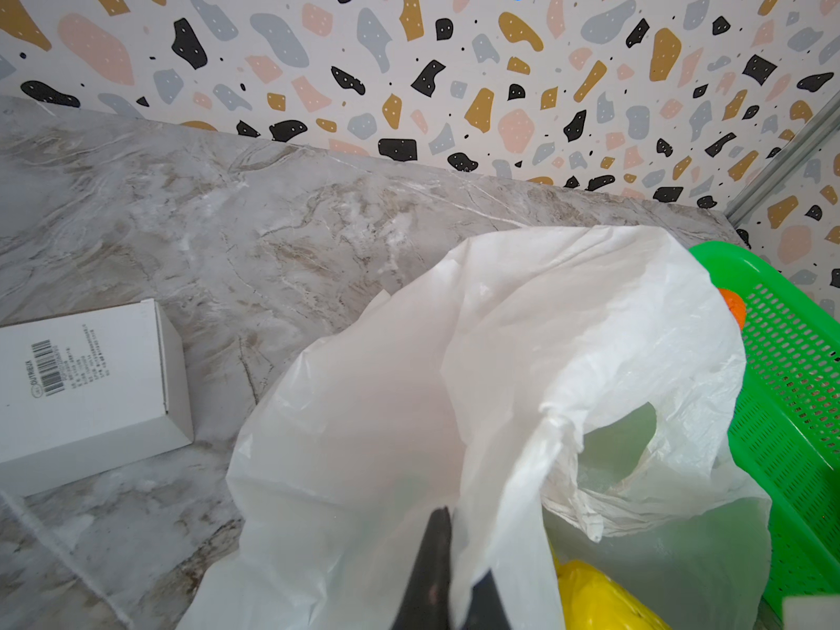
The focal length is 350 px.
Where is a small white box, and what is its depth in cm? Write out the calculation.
Location: (75, 403)
Opposite edges: (54, 317), (82, 478)
Size in pixels = sqrt((82 - 54)**2 + (478 - 317)**2) = 163 px
True size ~ 10.0 cm
Depth = focal length * true size / size in pixels = 350 * 10.0 / 163 = 21.5 cm
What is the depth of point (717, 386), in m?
0.17
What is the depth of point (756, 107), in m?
0.55
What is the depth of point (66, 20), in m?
0.36
